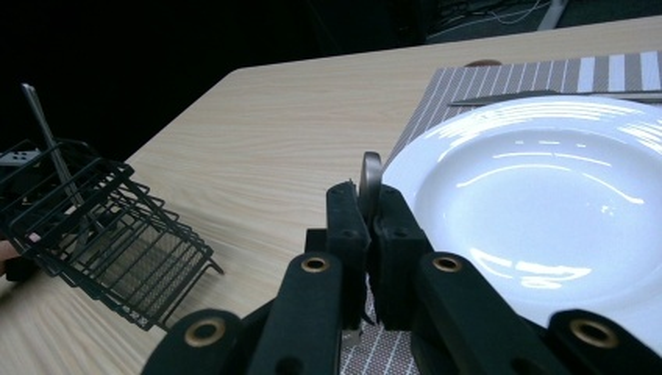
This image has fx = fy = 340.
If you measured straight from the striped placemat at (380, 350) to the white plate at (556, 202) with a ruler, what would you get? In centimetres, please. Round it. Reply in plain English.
About 16 centimeters apart.
